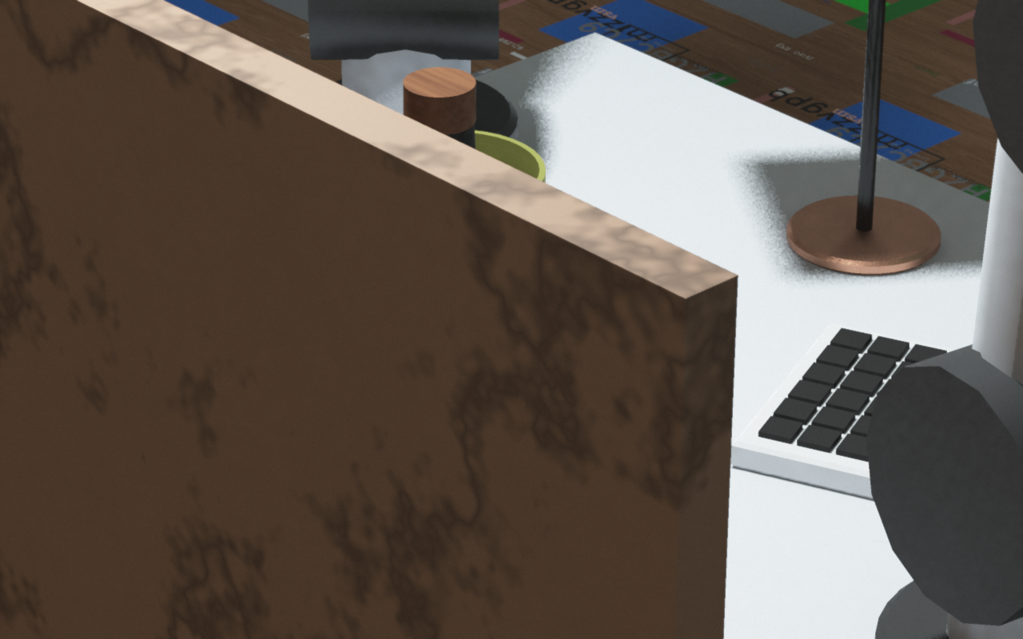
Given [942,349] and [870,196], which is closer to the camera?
[942,349]

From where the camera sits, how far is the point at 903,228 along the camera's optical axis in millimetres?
1826

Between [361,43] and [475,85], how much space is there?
0.387 m

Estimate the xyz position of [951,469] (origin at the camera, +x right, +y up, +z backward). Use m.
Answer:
(0.171, -0.058, -1.367)

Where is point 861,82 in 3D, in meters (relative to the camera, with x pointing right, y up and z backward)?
(0.381, 0.258, -3.833)

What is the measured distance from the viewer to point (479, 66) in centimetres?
386.6

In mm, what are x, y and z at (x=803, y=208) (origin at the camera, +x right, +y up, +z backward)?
(153, 58, -1846)

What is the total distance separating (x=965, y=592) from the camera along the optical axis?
138.0cm

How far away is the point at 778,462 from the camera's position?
1.614 metres

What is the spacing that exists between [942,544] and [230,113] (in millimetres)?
440

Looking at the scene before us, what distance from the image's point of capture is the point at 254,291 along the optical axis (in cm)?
108.0

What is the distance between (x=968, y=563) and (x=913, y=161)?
7.589 ft

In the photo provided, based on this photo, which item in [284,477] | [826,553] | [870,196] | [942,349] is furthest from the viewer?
[870,196]

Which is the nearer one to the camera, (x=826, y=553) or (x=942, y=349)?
(x=826, y=553)

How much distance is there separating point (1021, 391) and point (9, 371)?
391 millimetres

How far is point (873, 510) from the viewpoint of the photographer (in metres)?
1.595

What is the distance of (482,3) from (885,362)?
0.967 feet

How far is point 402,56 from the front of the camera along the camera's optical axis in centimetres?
183.2

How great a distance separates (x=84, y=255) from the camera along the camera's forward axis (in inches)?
45.18

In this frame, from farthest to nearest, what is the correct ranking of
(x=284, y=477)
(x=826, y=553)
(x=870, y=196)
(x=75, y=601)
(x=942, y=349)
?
(x=870, y=196) → (x=942, y=349) → (x=826, y=553) → (x=75, y=601) → (x=284, y=477)

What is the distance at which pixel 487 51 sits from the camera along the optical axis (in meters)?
1.832

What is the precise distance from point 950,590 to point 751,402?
0.306m

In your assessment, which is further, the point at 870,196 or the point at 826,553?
the point at 870,196
